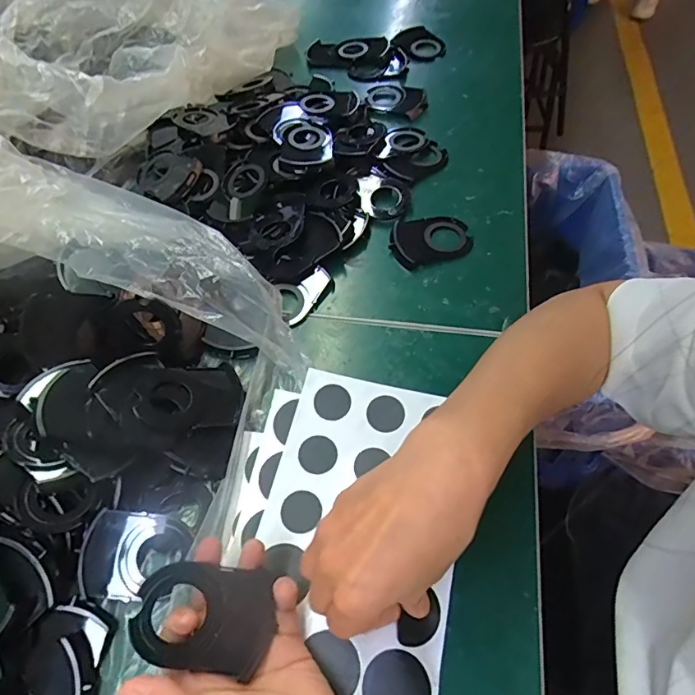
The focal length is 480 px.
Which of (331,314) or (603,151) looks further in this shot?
(603,151)

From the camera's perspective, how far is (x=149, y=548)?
1.115ft

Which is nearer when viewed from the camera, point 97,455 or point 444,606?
point 444,606

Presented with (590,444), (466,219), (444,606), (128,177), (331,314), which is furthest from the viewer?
(590,444)

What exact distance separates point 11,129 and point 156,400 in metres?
0.332

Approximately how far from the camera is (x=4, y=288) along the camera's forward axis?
368 mm

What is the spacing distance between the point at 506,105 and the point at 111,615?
2.071 ft

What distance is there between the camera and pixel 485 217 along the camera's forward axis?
19.48 inches

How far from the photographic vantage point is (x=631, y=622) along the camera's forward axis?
1.219ft

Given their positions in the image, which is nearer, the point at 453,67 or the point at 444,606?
the point at 444,606

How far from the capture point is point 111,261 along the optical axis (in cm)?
38.7

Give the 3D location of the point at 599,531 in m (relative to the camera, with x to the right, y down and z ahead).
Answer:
(0.286, 0.210, 0.550)

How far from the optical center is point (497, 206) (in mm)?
498

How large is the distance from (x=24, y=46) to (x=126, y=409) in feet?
1.386

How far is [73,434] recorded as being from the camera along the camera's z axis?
0.345 m

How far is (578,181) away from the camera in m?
0.924

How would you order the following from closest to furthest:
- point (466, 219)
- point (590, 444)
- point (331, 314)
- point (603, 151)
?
point (331, 314), point (466, 219), point (590, 444), point (603, 151)

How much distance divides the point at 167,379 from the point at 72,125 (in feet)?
1.029

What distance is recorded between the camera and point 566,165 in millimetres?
916

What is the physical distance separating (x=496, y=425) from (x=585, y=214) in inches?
31.87

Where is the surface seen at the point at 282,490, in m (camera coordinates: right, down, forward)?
(-0.048, 0.105, 0.356)

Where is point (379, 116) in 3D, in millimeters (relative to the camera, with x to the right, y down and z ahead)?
(39, -279, 583)

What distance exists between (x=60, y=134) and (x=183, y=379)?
1.033ft
